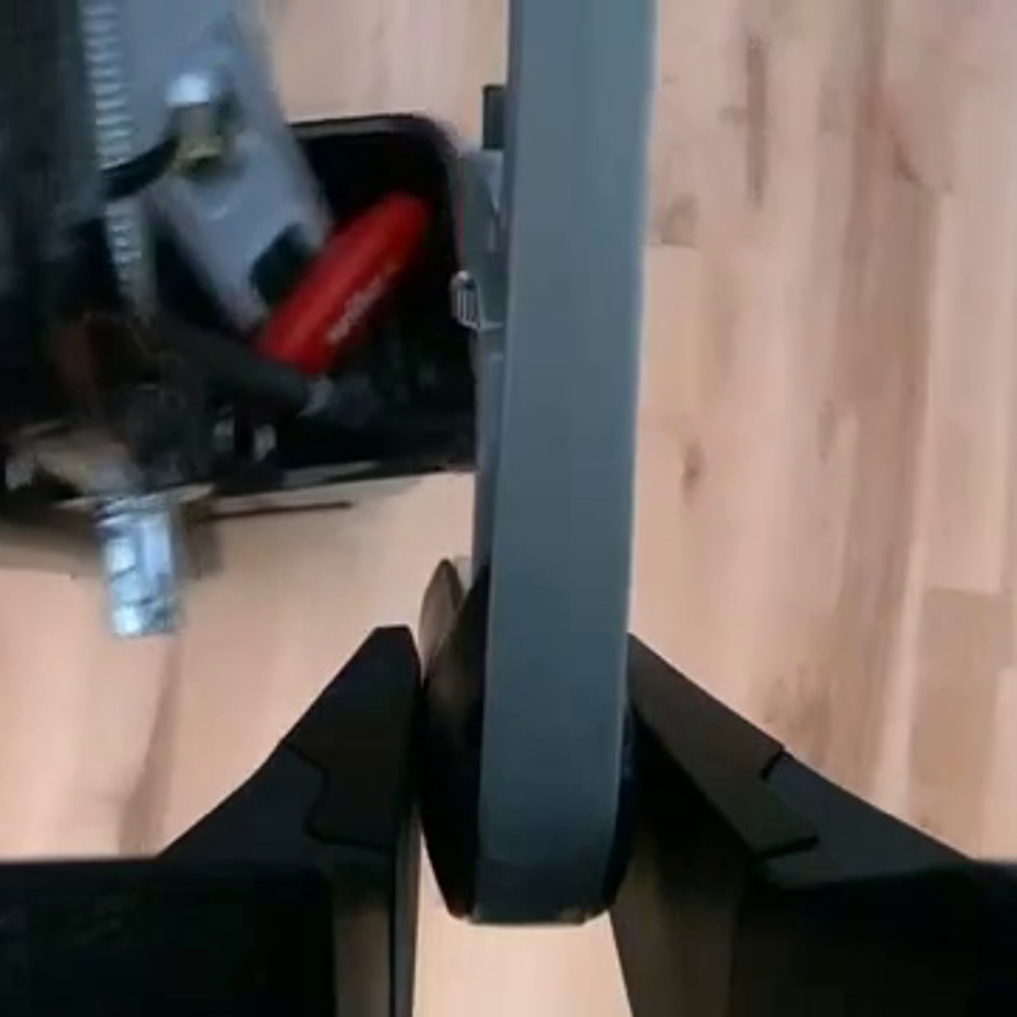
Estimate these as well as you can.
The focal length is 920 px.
- What's the minimum gripper opening that fits around the red-handled screwdriver? (in centimeters)
= 2.0
- Please tell me how long the red-handled screwdriver is. (in centimeters)
= 5.8
- Looking at this photo, what's the depth of the red-handled screwdriver? (in centimeters)
= 24.7
